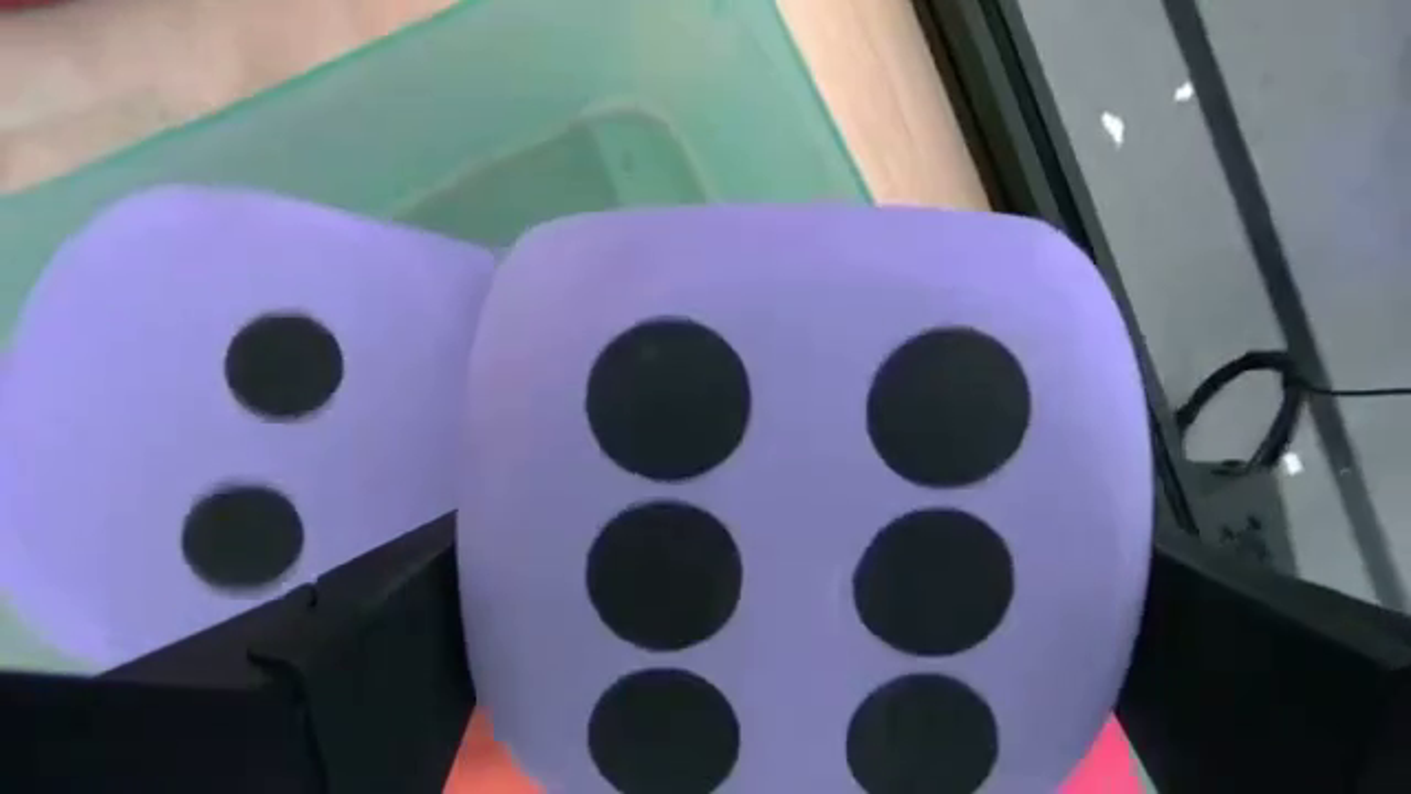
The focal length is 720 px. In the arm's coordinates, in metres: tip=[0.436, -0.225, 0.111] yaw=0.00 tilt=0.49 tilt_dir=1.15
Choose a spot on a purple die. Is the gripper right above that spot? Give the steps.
Purple die: pixel (805, 519)
Spot straight below the gripper: (780, 522)
Gap right in the picture ≈ -0.008 m (measured parallel to the ground, though from here the point appears right of the landing spot)
Gap up in the picture ≈ 0.003 m
Picture right, in the arm's axes = (cos(yaw), sin(yaw)) = (cos(0.00), sin(0.00)) = (1.000, 0.000)
Picture up, in the arm's axes = (-sin(yaw), cos(yaw)) = (0.000, 1.000)
Move = gap right * picture right + gap up * picture up = -0.008 * (1.000, 0.000) + 0.003 * (0.000, 1.000) = (-0.008, 0.003) m
Goal = tip + move = (0.436, -0.225) + (-0.008, 0.003) = (0.428, -0.222) m
Distance to move = sqrt((-0.008)^2 + 0.003^2) = 0.009 m
Lined up (within 0.02 m)? 0.009 < 0.02, so yes
